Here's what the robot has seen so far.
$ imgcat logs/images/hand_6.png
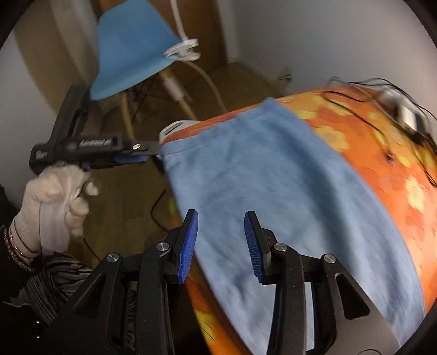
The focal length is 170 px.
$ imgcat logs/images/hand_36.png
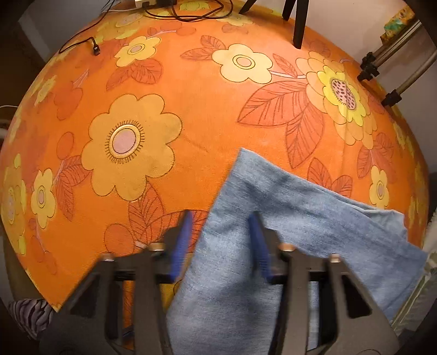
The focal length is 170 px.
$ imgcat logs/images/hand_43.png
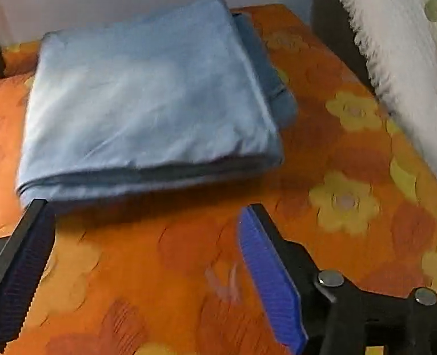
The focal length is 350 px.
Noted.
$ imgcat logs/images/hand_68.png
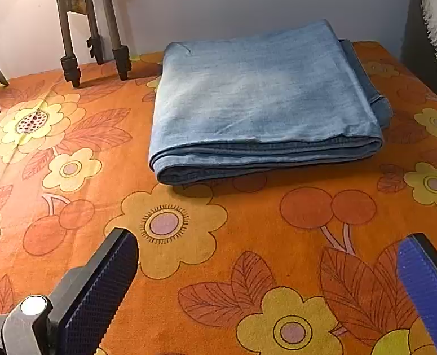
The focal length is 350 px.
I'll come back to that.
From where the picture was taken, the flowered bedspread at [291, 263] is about 0.266 meters away.
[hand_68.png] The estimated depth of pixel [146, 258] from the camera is 0.281 meters.
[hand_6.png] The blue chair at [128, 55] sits 0.560 meters from the camera.
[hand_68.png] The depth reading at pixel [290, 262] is 0.267 meters.
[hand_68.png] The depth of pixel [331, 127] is 0.328 meters.
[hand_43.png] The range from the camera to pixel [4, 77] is 0.414 meters.
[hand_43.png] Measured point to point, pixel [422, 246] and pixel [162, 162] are 0.242 meters apart.
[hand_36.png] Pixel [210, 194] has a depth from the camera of 0.132 meters.
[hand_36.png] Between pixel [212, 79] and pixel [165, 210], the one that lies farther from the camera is pixel [212, 79].
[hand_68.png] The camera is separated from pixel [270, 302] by 0.243 meters.
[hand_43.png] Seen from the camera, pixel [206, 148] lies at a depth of 0.293 meters.
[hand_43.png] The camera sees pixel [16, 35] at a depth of 0.472 meters.
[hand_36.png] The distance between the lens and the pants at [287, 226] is 0.123 meters.
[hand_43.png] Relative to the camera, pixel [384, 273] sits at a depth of 0.263 meters.
